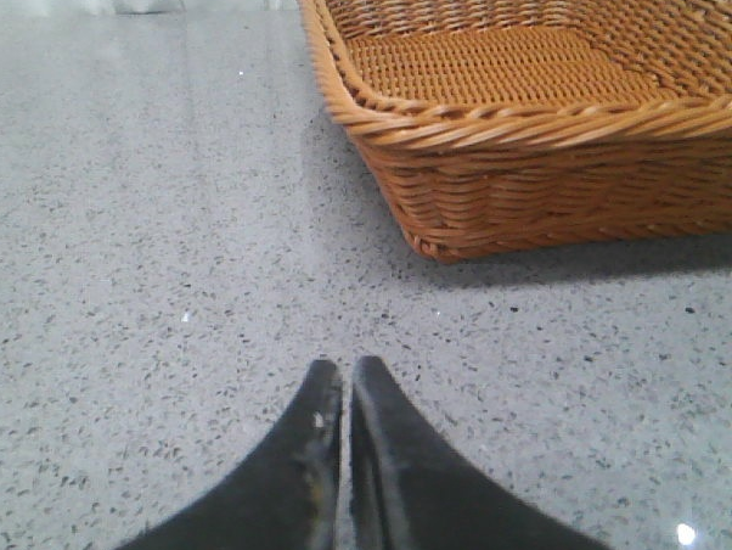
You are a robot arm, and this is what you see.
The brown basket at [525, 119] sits 170 millimeters from the camera.
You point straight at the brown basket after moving 53 millimeters to the right and 49 millimeters up.
